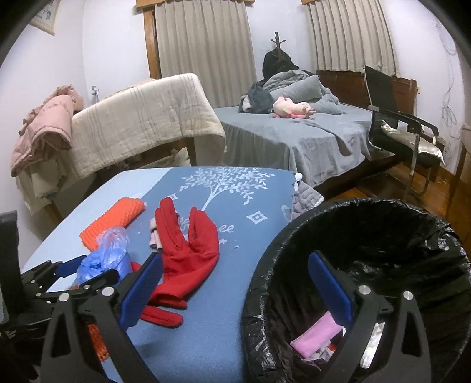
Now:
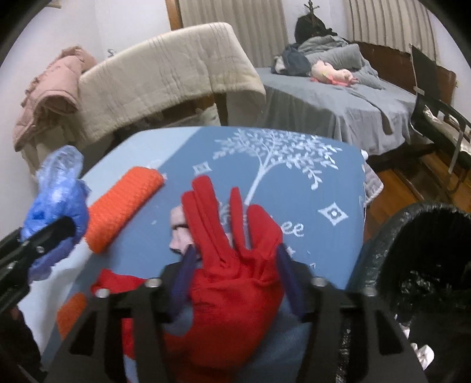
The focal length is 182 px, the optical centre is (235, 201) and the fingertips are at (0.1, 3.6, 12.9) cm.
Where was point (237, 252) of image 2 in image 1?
[188, 242]
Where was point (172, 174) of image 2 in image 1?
[150, 203]
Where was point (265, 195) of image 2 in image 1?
[211, 210]
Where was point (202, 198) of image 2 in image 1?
[165, 211]
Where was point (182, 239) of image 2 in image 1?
[156, 238]
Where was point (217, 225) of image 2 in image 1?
[175, 226]
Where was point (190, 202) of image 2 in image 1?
[158, 214]
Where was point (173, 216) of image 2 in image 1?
[151, 224]
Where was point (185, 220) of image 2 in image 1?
[156, 225]
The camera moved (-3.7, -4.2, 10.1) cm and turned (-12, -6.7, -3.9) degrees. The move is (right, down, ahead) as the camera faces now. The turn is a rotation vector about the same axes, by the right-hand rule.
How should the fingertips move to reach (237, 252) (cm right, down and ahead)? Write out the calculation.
In image 1: (188, 242)
Lens distortion: small
Corrected for the turn = (188, 242) rotated by (12, 6.7, 3.9) degrees = (210, 200)
Parallax in y = 200 - 252 = -52 px
Pixels from centre = 200 - 201 = -1 px
Depth = (focal length * move down - pixels from centre * move ahead) / parallax = (182 * (-4.2) - (-1) * 10.1) / (-52) = (-764.4 - (-10.1)) / (-52) = -754.3 / (-52) = 14.5 cm
Right of the camera = (x - centre x) * depth / focal length = (237 - 235) * 14.5 / 182 = 0.2 cm
Down from the camera = (y - centre y) * depth / focal length = (252 - 201) * 14.5 / 182 = 4.1 cm
Offset = (right, down, depth) - fingertips = (0.2, 4.1, 14.5) - (0.1, 3.6, 12.9) = (0.1, 0.5, 1.6) cm
Between the fingers? maybe
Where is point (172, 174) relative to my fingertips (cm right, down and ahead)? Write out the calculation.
In image 1: (150, 203)
Lens distortion: too large to triangulate
Depth: about 26.3 cm
Right of the camera: about -9.6 cm
Down from the camera: about -4.0 cm
Offset = (right, down, depth) - fingertips = (-9.6, -4.0, 26.3) - (0.1, 3.6, 12.9) = (-9.7, -7.6, 13.4) cm
Between the fingers? no
